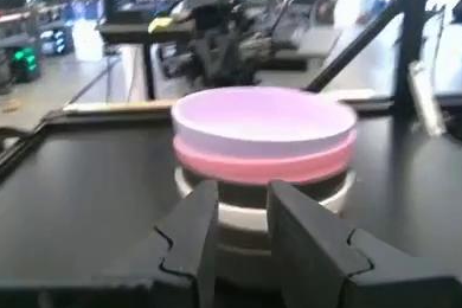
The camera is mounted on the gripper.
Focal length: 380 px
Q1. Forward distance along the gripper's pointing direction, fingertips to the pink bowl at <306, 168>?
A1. 15 cm.

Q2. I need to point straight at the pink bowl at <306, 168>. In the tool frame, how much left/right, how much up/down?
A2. Right 6 cm and down 6 cm.

